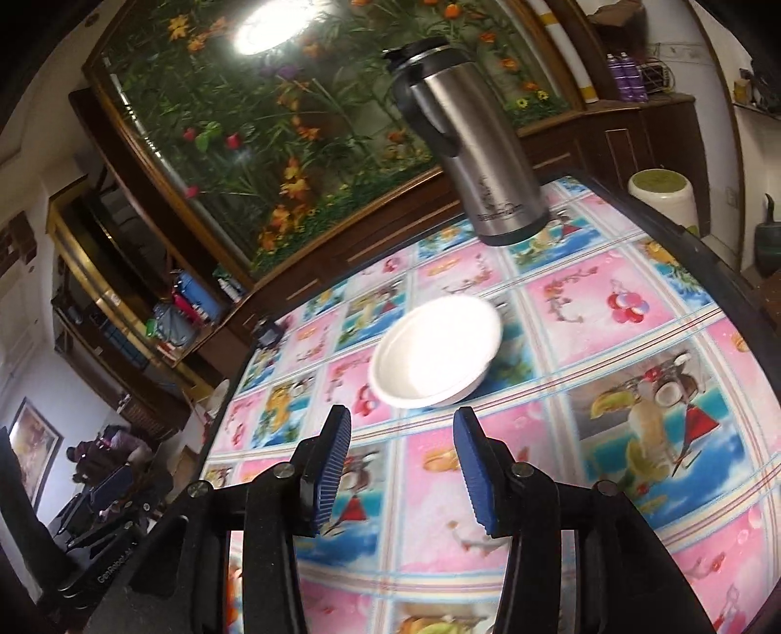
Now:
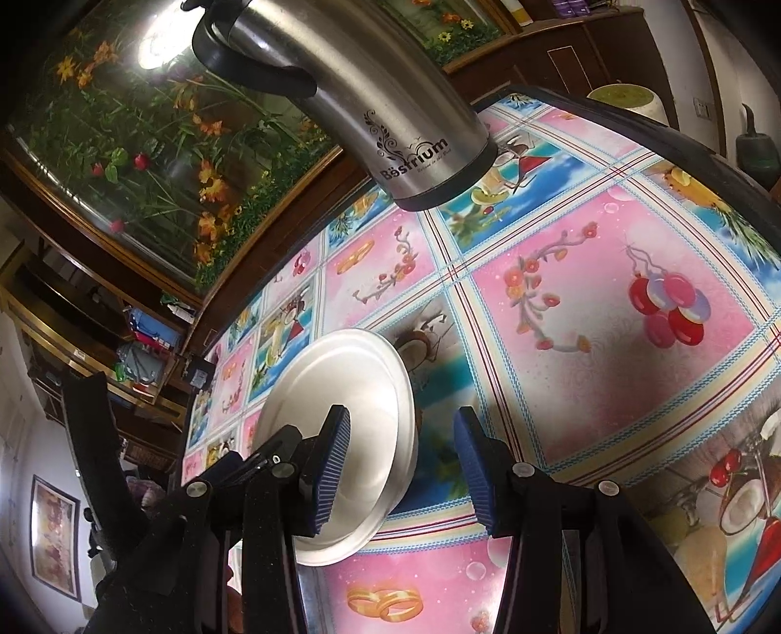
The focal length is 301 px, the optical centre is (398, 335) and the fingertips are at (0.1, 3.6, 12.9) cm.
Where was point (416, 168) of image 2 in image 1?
[499, 218]
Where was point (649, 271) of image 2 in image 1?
[620, 291]
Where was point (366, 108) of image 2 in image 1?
[481, 173]
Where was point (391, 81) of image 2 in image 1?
[497, 158]
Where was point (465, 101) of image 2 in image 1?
[534, 174]
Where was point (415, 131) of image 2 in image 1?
[505, 195]
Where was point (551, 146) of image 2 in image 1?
[584, 220]
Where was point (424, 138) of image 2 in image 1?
[509, 200]
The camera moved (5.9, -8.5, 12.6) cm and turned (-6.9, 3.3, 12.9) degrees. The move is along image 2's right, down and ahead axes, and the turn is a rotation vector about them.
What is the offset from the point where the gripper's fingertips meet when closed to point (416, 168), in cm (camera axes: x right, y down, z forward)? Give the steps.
Match in image 1: (499, 218)
Lens distortion: too large to triangulate
Estimated depth ≈ 22.6 cm
Right of the camera ≈ 1.5 cm
Down from the camera ≈ -14.0 cm
Offset = (right, down, depth) − fingertips = (1.5, -14.0, 22.6) − (0.1, 3.6, 12.9) = (1.4, -17.6, 9.7) cm
Is that point where the fingertips would close? no
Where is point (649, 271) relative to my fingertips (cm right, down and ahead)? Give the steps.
Match in image 1: (620, 291)
Lens distortion: too large to triangulate
Estimated depth ≈ 10.9 cm
Right of the camera ≈ 12.6 cm
Down from the camera ≈ -3.2 cm
Offset = (right, down, depth) − fingertips = (12.6, -3.2, 10.9) − (0.1, 3.6, 12.9) = (12.5, -6.8, -2.0) cm
Is that point where the fingertips would close? no
